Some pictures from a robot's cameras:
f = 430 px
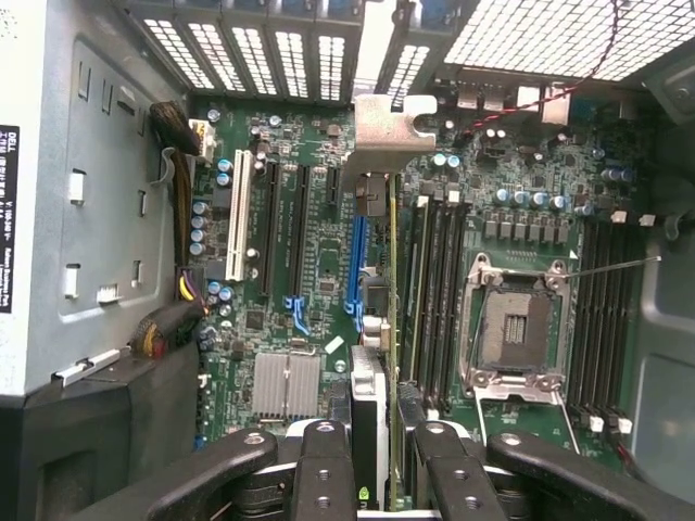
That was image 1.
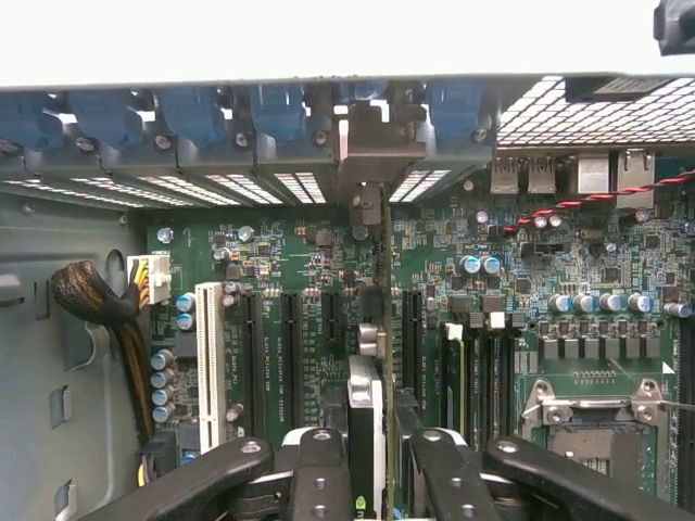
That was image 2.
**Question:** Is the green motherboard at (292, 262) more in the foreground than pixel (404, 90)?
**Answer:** No.

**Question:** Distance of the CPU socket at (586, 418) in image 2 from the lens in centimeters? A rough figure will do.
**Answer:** 22 centimeters.

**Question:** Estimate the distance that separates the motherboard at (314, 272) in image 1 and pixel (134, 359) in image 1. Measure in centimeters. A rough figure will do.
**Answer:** 12 centimeters.

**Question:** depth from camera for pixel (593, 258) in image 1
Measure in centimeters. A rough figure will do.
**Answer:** 30 centimeters.

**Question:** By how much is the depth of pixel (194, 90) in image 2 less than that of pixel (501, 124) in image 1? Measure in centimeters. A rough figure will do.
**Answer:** 20 centimeters.

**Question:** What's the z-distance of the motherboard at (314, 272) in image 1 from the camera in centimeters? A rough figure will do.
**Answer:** 29 centimeters.

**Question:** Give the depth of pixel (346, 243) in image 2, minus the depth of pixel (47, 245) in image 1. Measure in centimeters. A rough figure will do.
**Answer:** 6 centimeters.

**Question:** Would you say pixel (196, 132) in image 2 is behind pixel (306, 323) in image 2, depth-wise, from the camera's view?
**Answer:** No.

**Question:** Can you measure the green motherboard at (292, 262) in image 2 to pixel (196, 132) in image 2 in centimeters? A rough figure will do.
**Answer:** 12 centimeters.

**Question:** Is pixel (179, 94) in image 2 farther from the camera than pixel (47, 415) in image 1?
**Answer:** No.

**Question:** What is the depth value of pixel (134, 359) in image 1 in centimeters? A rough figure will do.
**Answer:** 21 centimeters.

